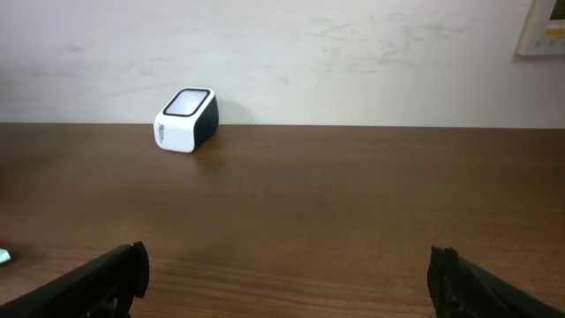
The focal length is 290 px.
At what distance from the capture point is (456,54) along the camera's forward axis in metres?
0.53

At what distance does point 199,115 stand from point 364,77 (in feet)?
1.08

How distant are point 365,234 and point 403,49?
0.38 m

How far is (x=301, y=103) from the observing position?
0.61 m

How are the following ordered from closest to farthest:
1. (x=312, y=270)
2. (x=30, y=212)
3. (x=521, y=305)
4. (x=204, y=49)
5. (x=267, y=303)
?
(x=521, y=305) → (x=267, y=303) → (x=312, y=270) → (x=30, y=212) → (x=204, y=49)

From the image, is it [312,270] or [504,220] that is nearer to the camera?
[312,270]

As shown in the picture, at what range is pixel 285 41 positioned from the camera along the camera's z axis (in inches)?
21.86

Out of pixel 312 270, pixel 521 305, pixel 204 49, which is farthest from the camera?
pixel 204 49

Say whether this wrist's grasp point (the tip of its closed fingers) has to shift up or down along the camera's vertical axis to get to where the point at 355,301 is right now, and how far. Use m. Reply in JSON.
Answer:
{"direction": "down", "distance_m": 0.098}

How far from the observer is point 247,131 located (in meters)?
0.62

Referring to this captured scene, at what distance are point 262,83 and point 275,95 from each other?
0.124ft

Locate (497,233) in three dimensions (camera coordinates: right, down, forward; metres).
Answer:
(0.253, 0.088, 0.330)

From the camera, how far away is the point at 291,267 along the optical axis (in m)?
0.30

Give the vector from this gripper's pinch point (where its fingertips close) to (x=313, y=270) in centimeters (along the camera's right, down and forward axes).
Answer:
(3.5, 8.1, 20.0)

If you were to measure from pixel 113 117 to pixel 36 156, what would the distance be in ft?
0.60

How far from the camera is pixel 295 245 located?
1.076ft

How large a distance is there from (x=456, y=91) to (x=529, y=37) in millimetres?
133

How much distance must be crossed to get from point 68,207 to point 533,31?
79.9cm

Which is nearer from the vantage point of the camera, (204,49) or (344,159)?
(344,159)

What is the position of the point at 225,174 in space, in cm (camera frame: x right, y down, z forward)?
(-8.8, 2.7, 46.7)

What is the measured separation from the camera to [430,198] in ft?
1.28

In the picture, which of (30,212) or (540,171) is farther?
(540,171)

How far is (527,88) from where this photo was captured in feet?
1.77

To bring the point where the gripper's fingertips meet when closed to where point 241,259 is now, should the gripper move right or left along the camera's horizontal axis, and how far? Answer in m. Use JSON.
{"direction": "left", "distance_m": 0.042}

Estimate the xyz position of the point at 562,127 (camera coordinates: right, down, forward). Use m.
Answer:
(0.563, -0.060, 0.566)

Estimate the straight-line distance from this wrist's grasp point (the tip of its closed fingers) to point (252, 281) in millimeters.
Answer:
214

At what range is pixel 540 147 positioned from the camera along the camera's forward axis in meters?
0.50
